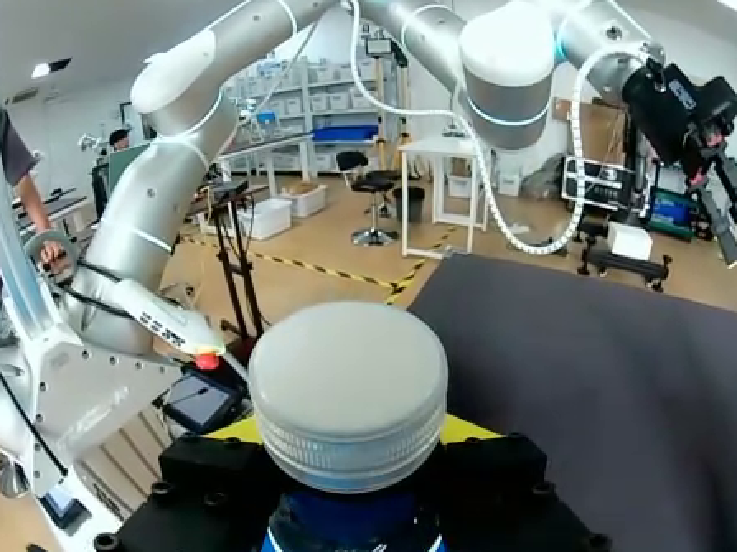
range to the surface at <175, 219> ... 418 mm.
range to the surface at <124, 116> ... 4171 mm.
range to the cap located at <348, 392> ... 64 mm.
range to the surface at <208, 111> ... 415 mm.
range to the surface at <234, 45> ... 378 mm.
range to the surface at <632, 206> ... 1827 mm.
